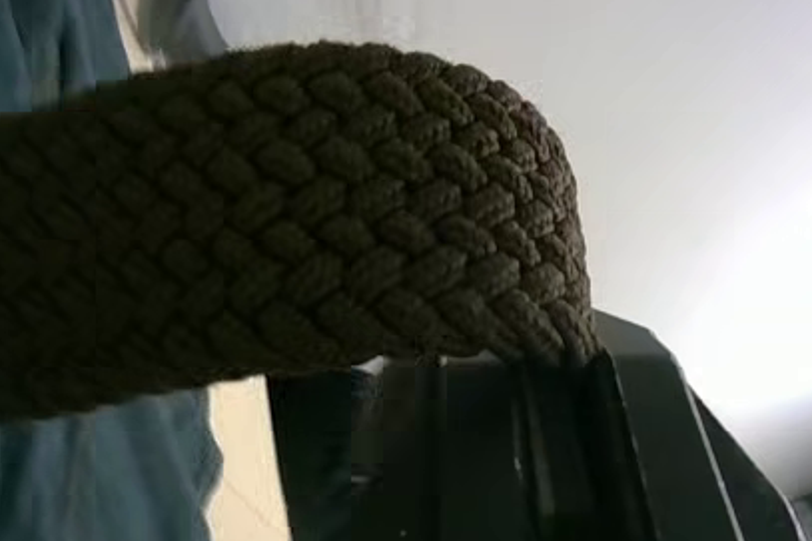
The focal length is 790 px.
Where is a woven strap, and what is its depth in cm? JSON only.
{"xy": [282, 210], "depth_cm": 6.6}
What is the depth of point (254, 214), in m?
0.067
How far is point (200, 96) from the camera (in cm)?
6.9
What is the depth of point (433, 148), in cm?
7.0
